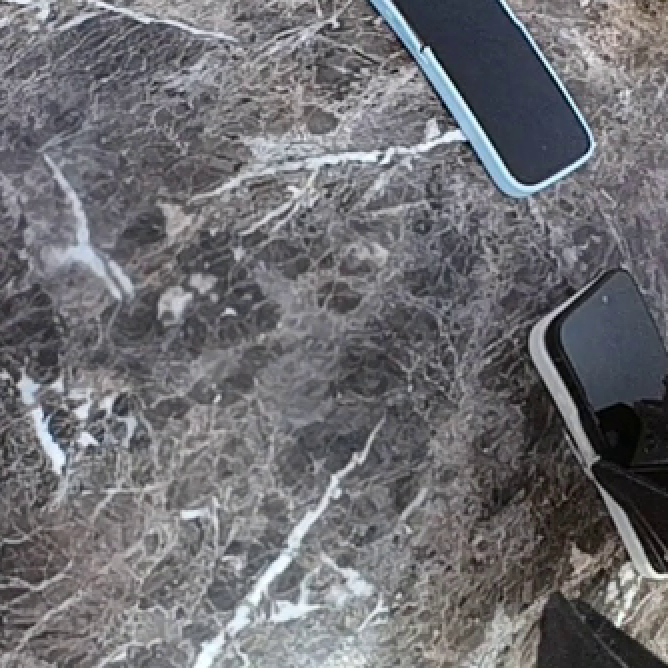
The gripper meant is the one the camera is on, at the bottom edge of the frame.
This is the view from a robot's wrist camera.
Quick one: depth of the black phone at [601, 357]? Close to 0.291 metres.
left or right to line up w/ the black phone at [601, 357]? Right.
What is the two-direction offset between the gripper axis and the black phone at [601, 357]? The gripper should go 0.160 metres right and 0.060 metres down.
